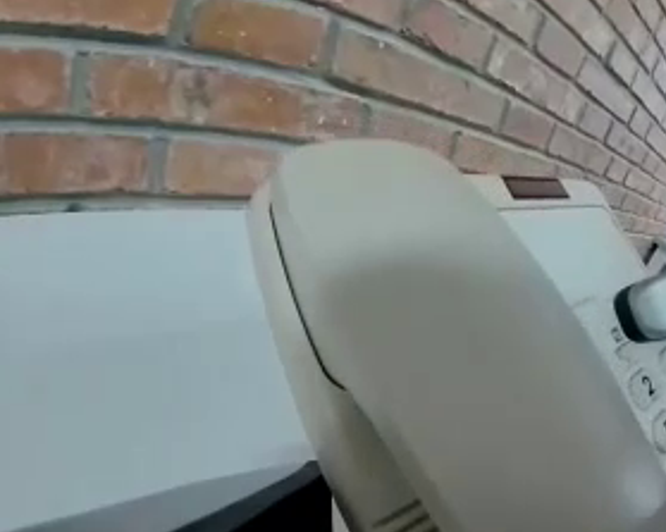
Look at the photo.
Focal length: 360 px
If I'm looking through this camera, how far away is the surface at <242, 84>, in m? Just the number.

0.305

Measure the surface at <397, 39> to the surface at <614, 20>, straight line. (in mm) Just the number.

388

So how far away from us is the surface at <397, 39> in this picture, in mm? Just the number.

324

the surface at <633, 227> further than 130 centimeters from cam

No.

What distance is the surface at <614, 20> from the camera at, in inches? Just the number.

15.0

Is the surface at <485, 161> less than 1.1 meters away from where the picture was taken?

Yes.

